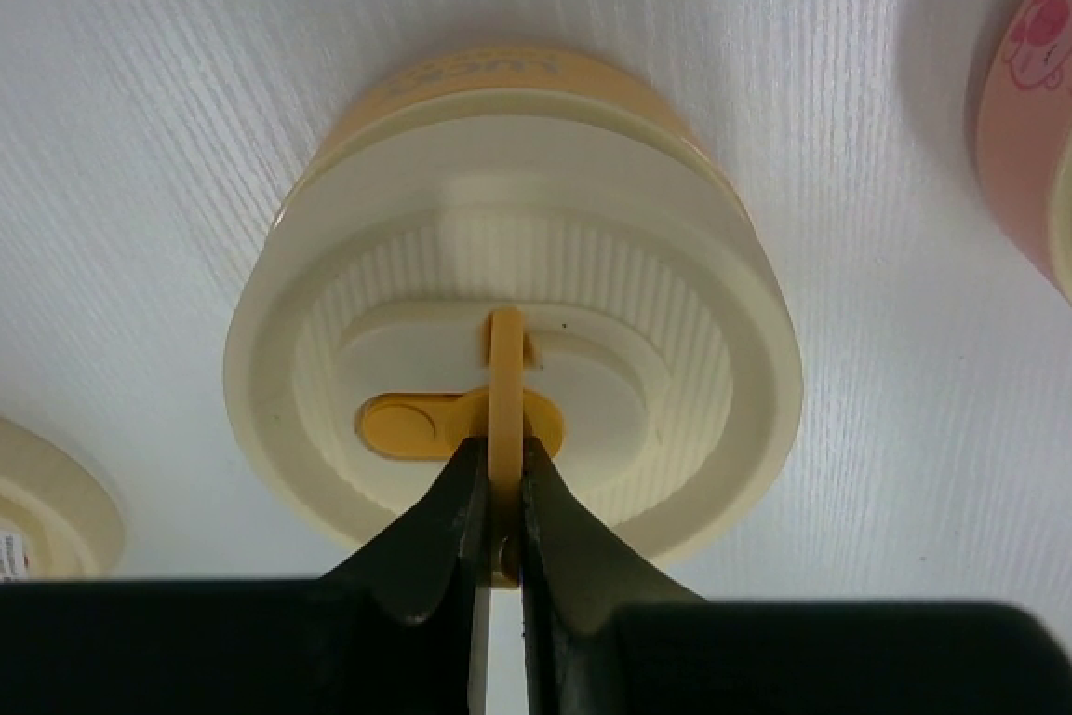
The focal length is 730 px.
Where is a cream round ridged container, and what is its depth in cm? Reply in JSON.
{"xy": [522, 177], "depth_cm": 11.6}
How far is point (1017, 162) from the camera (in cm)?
15.9
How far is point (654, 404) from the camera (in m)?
0.15
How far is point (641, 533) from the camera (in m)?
0.17
